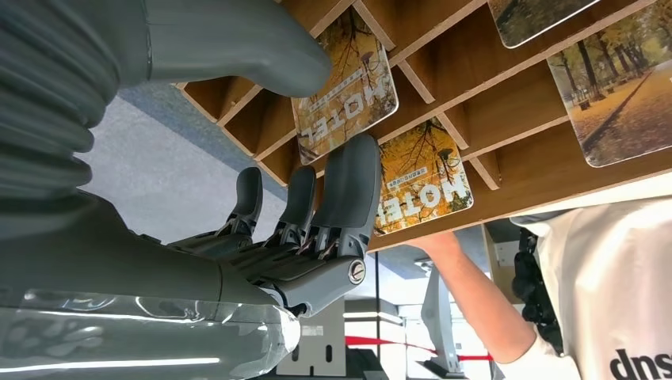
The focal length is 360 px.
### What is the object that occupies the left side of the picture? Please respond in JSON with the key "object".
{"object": "dark grey robotic hand"}

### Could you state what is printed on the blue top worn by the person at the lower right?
The top is not blue but light-coloured, and the visible letters on it appear to read "dns".

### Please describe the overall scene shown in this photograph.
A dark grey robotic hand with several fingers is positioned beside a brown shelf divided into compartments, which holds cards with autumn scenes. A person in a light-coloured top is partly visible at the lower right, with an arm extended towards the shelf. The view appears rotated, and a bright indoor area can be seen in the background.

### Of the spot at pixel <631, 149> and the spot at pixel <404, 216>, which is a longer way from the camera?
the spot at pixel <404, 216>

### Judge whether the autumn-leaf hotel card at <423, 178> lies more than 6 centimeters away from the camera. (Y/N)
Y

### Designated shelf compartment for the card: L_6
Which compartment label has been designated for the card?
Compartment L_6

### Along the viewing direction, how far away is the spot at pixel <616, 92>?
roughly 9.0 centimeters

